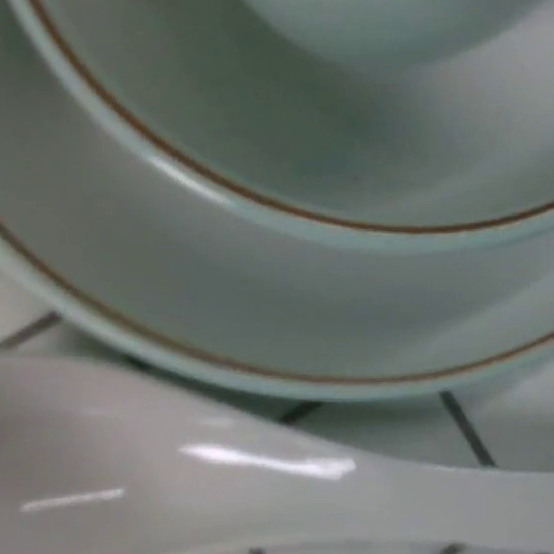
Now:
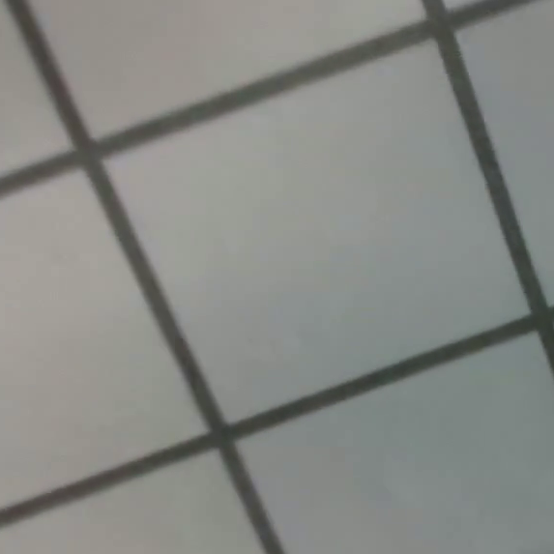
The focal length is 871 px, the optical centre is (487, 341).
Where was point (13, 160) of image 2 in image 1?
out of view
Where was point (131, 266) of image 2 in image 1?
out of view
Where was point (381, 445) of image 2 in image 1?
out of view
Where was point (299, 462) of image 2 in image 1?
out of view
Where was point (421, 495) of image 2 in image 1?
out of view
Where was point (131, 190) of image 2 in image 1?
out of view
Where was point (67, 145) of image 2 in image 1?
out of view
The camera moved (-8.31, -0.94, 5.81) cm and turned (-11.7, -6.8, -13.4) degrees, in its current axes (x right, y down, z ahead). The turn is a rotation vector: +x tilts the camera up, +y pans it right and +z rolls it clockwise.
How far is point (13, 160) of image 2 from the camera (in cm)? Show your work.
In image 1: out of view, so can't triangulate
Estimated depth ≈ 10.6 cm
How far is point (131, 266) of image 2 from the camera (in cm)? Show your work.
In image 1: out of view, so can't triangulate
Estimated depth ≈ 11.1 cm
